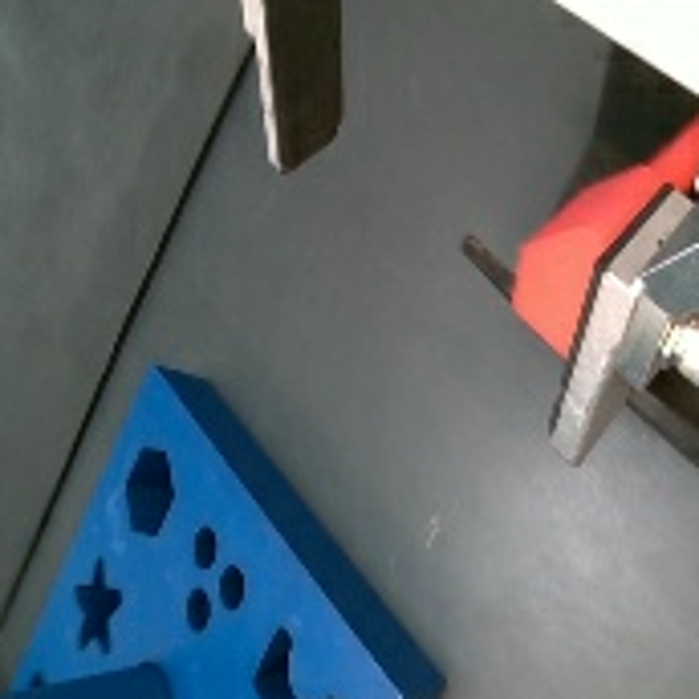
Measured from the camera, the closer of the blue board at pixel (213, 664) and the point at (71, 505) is the blue board at pixel (213, 664).
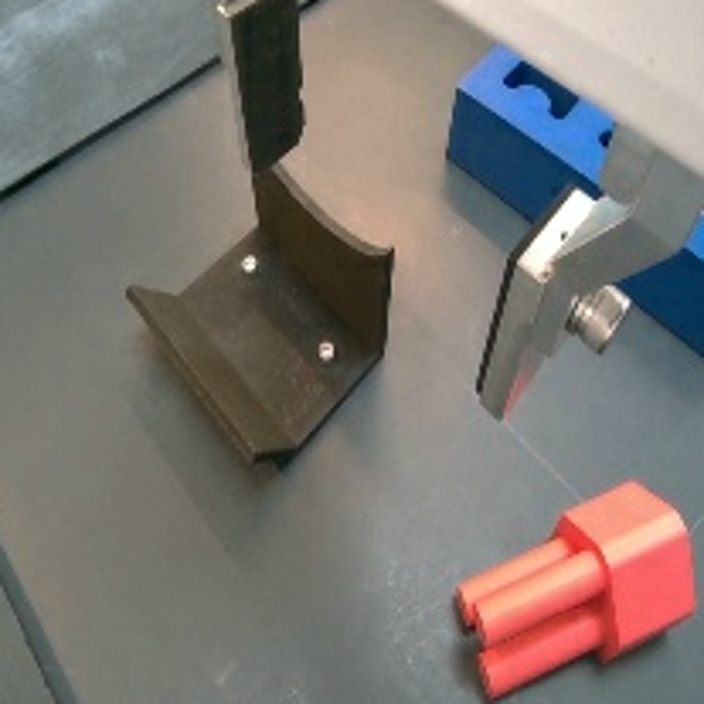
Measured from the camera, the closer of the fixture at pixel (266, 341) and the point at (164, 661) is the point at (164, 661).
